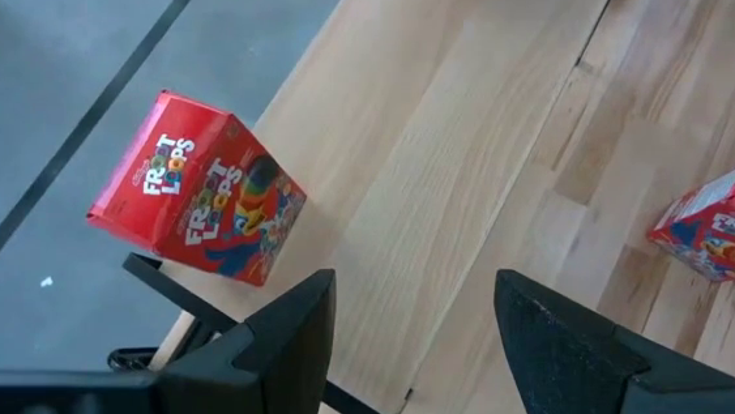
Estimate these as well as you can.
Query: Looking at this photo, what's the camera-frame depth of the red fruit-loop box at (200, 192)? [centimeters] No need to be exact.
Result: 20 cm
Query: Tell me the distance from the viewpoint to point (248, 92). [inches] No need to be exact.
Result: 63 in
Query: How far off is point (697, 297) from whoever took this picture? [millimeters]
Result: 375 mm
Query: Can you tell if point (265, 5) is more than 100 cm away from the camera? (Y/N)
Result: Y
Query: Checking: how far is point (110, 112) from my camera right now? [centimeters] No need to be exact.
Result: 167 cm
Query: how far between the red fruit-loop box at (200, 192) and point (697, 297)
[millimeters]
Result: 432 mm
